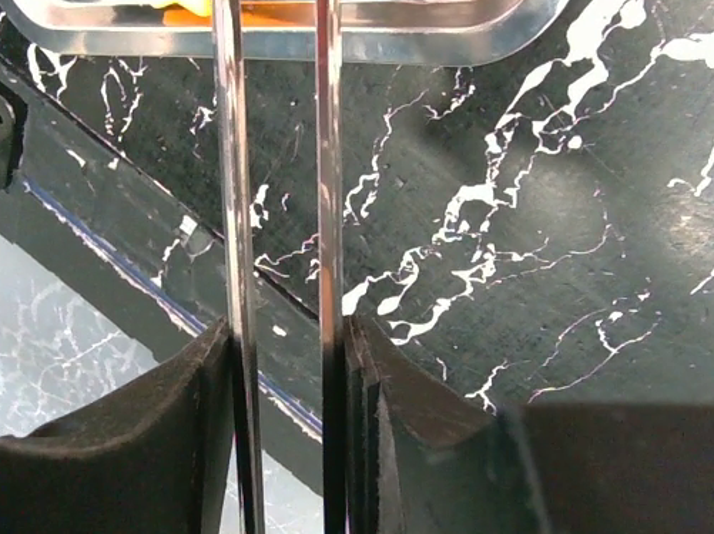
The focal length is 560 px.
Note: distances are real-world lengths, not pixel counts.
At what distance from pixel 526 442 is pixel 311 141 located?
0.216 m

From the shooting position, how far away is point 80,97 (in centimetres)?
27.9

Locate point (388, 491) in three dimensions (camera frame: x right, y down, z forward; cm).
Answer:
(0.4, 2.9, 7.3)

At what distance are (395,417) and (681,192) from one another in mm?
166

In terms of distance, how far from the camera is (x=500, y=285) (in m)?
0.241

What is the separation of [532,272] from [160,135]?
0.607 feet

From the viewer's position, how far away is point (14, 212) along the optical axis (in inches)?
13.72

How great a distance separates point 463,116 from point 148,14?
0.143 meters

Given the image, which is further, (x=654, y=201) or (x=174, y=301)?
(x=174, y=301)

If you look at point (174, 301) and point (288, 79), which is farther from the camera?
point (174, 301)

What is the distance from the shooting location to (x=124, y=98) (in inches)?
10.55

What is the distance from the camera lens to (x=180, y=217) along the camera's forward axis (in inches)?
11.68

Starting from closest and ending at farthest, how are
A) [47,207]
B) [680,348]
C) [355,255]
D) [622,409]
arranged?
[622,409]
[680,348]
[355,255]
[47,207]

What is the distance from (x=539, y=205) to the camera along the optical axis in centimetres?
21.8

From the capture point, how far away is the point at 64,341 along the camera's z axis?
40.2 centimetres

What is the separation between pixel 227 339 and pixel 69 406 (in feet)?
1.331

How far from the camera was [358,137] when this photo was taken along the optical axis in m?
0.232

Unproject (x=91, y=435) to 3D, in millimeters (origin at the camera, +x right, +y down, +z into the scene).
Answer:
(-32, 21, 66)

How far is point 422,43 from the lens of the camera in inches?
7.65

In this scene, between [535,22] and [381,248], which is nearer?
[535,22]

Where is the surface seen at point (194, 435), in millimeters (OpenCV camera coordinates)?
(-26, 27, 88)

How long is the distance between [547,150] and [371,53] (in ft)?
0.239

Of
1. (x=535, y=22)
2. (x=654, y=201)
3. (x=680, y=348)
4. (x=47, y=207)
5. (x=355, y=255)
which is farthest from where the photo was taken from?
(x=47, y=207)
